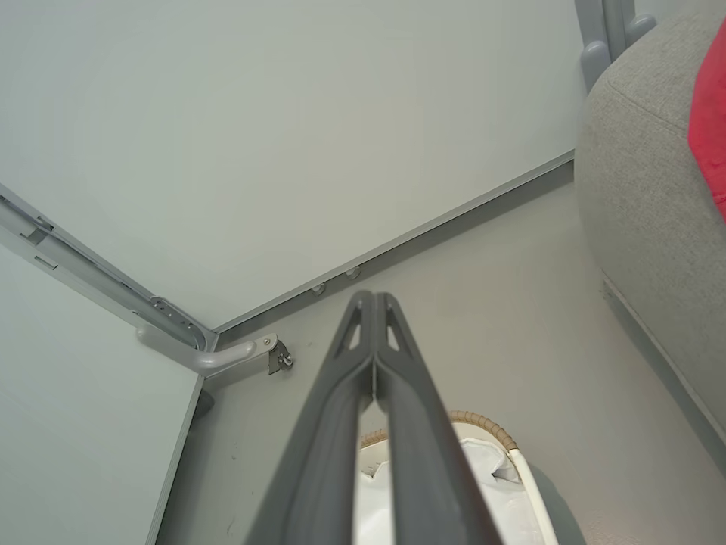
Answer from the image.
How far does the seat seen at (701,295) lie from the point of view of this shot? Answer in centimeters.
22.2 cm

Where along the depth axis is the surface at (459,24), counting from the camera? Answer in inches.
19.2 in

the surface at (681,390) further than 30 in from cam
no

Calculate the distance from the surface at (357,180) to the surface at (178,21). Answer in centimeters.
33.3 cm

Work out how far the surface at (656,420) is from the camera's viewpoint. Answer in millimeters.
380 mm

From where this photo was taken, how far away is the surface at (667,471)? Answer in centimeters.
34.9 cm

